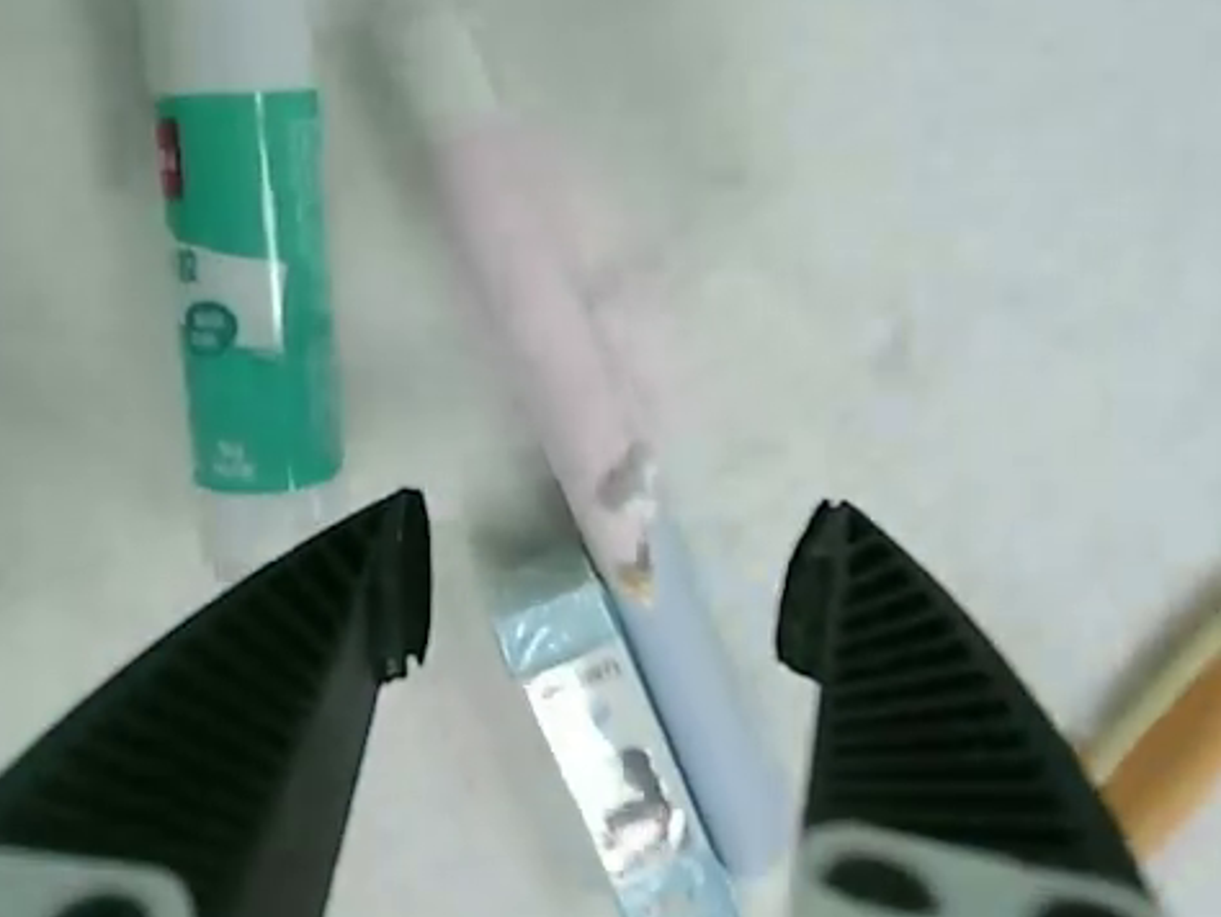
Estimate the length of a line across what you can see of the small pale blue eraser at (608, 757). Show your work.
True size ≈ 1.6 cm
Opposite edges: (562, 778), (664, 733)
Apparent size = sqrt((664 - 562)^2 + (778 - 733)^2) = 111 px
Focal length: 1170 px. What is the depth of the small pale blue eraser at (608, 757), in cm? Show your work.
Distance = focal length * true size / apparent size = 1170 * 1.6 / 111 = 16.9 cm
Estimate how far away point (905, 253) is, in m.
0.171
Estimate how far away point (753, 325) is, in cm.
17.2
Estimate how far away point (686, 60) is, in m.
0.162
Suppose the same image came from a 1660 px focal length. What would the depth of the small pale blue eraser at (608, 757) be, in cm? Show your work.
Distance = focal length * true size / apparent size = 1660 * 1.6 / 111 = 23.9 cm
